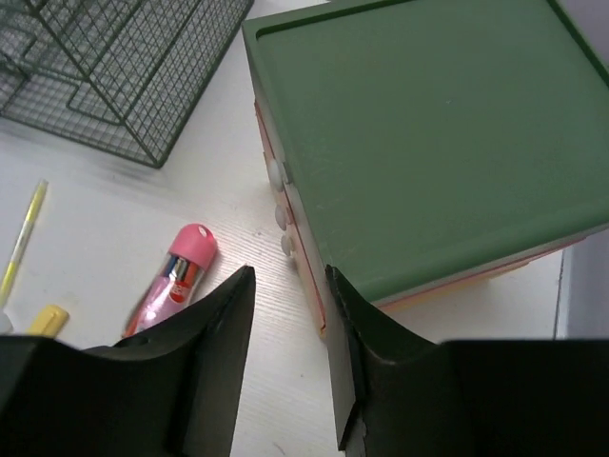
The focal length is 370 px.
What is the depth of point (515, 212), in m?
0.189
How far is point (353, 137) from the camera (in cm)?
20.4
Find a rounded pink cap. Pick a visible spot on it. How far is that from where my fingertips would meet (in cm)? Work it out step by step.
Where the fingertips would meet: pixel (288, 275), depth ≈ 14.9 cm
Rounded pink cap: pixel (195, 245), depth ≈ 37.2 cm
Forward = object depth − fingertip depth = 37.2 − 14.9 = 22.3 cm
Right of the fingertips ≈ -10.3 cm
Down from the fingertips ≈ -0.6 cm
Total distance = √(forward² + right² + down²) = √(22.3² + (-10.3)² + (-0.6)²) = 24.6 cm
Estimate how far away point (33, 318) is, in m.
0.384
